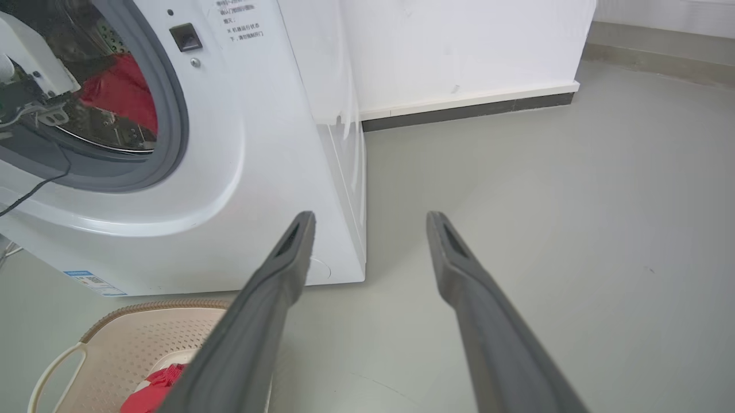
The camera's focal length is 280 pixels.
Prompt: Would you say the spot at (672, 23) is behind the spot at (487, 38), depth-wise, from the camera's view?
a: No b: Yes
Response: b

Prompt: Which sits in front relative to the camera, the spot at (584, 72) or the spot at (670, 206)?
a: the spot at (584, 72) b: the spot at (670, 206)
Response: b

Prompt: Let me know whether the spot at (171, 166) is farther from the camera than 200 millimetres.
a: Yes b: No
Response: a

Prompt: The spot at (487, 38) and the spot at (332, 315): distance?
a: 1700 millimetres b: 822 millimetres
Response: b

